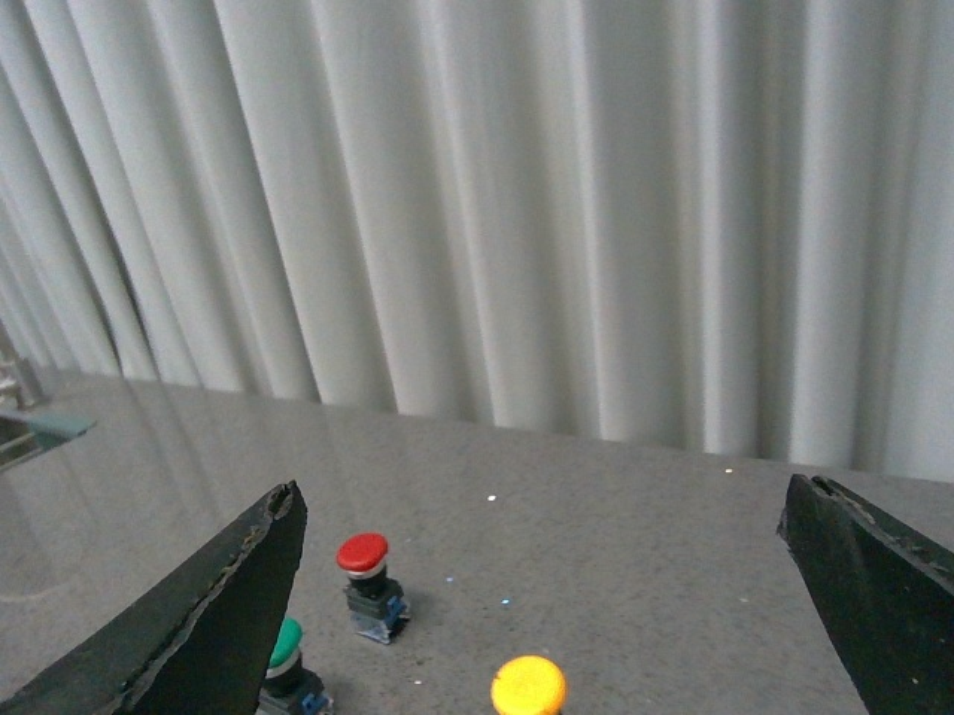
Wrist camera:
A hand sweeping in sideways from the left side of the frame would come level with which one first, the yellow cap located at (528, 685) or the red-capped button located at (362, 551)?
The red-capped button
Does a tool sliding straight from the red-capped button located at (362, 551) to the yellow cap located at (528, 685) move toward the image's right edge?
Yes
